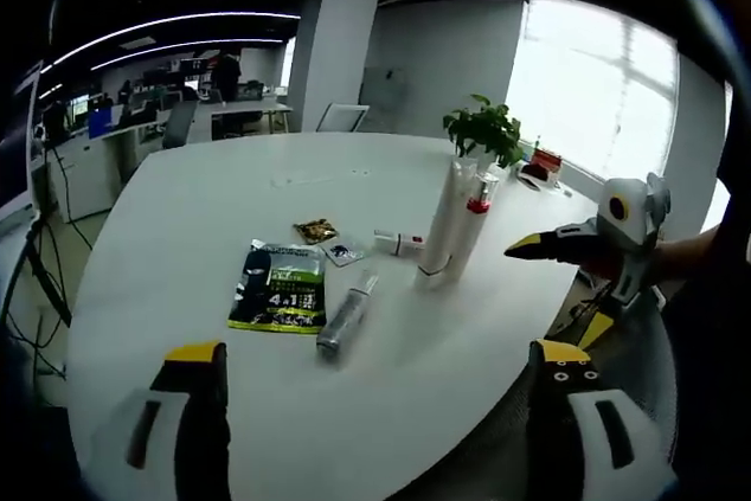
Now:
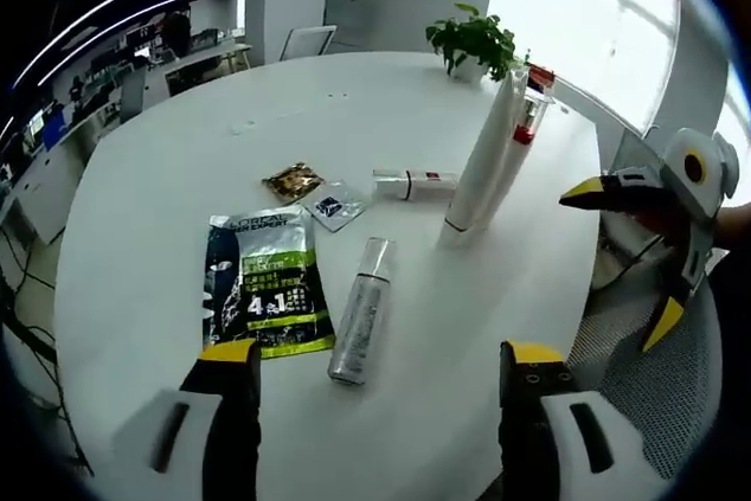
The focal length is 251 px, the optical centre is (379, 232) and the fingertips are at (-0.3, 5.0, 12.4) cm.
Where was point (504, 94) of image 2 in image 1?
[449, 177]
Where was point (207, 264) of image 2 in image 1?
[245, 268]
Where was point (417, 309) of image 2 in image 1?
[392, 322]
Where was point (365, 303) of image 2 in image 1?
[351, 305]
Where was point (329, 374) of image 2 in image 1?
[317, 343]
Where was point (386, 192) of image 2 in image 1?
[382, 247]
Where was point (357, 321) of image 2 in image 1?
[343, 313]
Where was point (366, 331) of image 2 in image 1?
[348, 319]
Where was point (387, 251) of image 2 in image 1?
[375, 284]
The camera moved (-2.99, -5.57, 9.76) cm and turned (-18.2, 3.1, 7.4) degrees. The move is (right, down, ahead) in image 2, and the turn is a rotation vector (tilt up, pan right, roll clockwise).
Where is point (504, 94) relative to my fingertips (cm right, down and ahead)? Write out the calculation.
Same point in image 1: (449, 177)
Lens distortion: too large to triangulate
Depth by eye ≈ 13.0 cm
Right of the camera ≈ 8.1 cm
Down from the camera ≈ -9.0 cm
Offset = (right, down, depth) − fingertips = (8.1, -9.0, 13.0) − (-0.3, 5.0, 12.4) = (8.4, -14.0, 0.6) cm
If I closed now, would that point be between the fingertips? no
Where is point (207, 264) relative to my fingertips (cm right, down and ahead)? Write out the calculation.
Same point in image 1: (245, 268)
Lens distortion: significant, but it mostly cancels in the depth
Without the rotation = (245, 268) rotated by (18.2, -3.1, -7.4) degrees = (229, 206)
Shift in y = 206 − 264 = -58 px
Pixels from centre = 206 − 232 = -26 px
Depth = (focal length × move down − pixels from centre × move ahead) ÷ shift = (251 × (-5.57) − (-26) × 9.76) ÷ (-58) = (-1398.07 − (-253.76)) ÷ (-58) = -1144.31 ÷ (-58) = 19.7 cm
Right of the camera ≈ -16.3 cm
Down from the camera ≈ 3.1 cm
Offset = (right, down, depth) − fingertips = (-16.3, 3.1, 19.7) − (-0.3, 5.0, 12.4) = (-16.0, -1.9, 7.3) cm
If I closed now, would that point be between the fingertips? no
